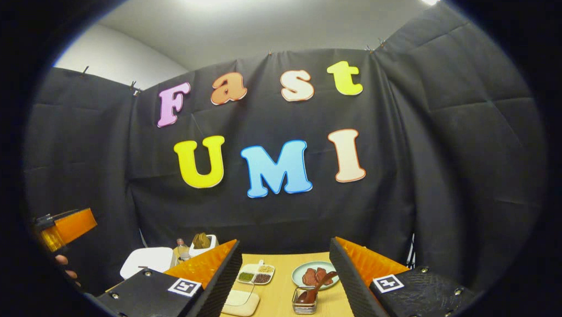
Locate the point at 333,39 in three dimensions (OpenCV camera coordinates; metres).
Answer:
(0.772, -2.053, 2.000)

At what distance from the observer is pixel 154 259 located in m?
0.466

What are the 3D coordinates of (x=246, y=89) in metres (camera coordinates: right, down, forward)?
(-0.200, -0.456, 0.940)

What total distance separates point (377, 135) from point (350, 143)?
169 mm

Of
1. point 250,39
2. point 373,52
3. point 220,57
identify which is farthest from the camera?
point 220,57

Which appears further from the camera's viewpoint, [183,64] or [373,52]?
[183,64]

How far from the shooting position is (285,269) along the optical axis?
639 mm

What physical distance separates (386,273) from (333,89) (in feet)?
3.333

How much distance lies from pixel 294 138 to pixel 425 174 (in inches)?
27.17

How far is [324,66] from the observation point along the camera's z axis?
933mm

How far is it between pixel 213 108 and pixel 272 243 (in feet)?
3.078

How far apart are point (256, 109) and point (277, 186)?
1.583 feet

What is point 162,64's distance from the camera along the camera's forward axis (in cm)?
190.8

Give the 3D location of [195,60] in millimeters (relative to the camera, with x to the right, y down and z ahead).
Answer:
(-1430, -1890, 2260)

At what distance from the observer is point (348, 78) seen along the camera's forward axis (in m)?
0.900

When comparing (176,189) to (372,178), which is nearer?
(372,178)

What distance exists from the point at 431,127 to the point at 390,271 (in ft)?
2.694

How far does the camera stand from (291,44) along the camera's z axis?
2.172 metres

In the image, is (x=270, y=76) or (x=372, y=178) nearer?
(x=372, y=178)

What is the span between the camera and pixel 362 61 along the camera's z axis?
2.938 feet

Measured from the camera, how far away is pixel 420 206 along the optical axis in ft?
1.999

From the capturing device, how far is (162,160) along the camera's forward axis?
93.1 centimetres

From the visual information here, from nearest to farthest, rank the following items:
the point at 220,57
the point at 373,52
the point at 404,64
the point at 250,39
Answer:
the point at 404,64 < the point at 373,52 < the point at 250,39 < the point at 220,57
